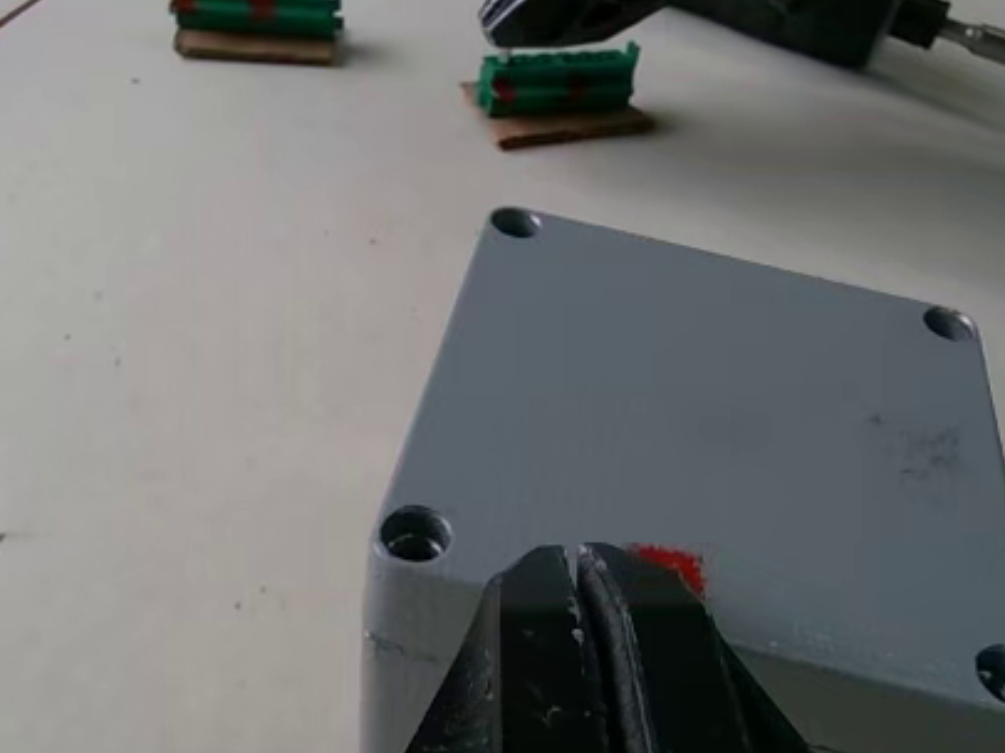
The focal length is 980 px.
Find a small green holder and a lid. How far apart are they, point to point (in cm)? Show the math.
Small green holder: at (558, 80), depth ≈ 26.4 cm
Lid: at (716, 439), depth ≈ 12.0 cm
Difference across the image ≈ 10.7 cm
Depth difference = 26.4 - 12.0 = 14.4 cm
Straight-line distance = sqrt(difference across the image^2 + depth difference^2) = sqrt(10.7^2 + 14.4^2) = 17.9 cm
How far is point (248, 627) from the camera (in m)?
0.159
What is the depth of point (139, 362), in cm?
19.4
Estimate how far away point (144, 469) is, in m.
0.177
